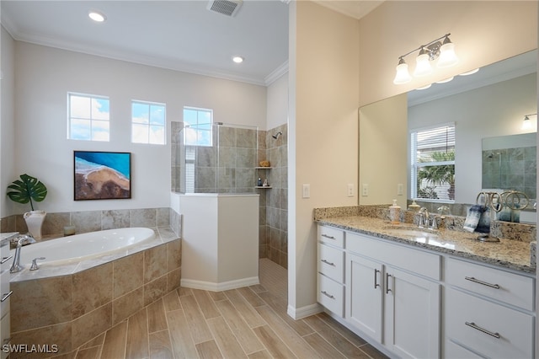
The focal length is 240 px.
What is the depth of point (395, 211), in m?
2.064
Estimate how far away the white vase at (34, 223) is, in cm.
284.2
